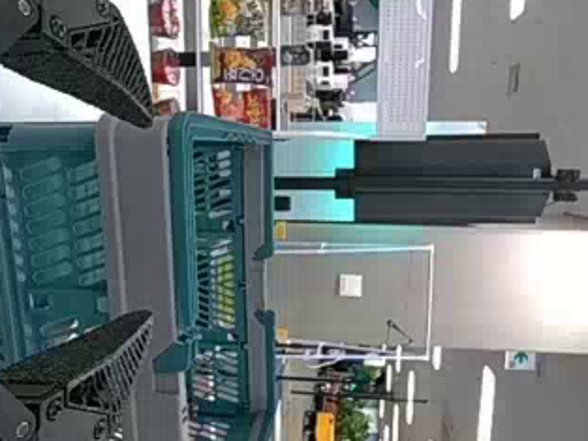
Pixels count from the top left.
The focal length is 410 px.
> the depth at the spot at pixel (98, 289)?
about 0.32 m
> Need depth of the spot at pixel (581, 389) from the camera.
about 2.48 m
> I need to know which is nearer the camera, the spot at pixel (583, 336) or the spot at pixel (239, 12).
the spot at pixel (239, 12)
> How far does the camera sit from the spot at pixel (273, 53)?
about 1.51 m
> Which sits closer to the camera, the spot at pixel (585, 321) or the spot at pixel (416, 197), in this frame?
the spot at pixel (416, 197)
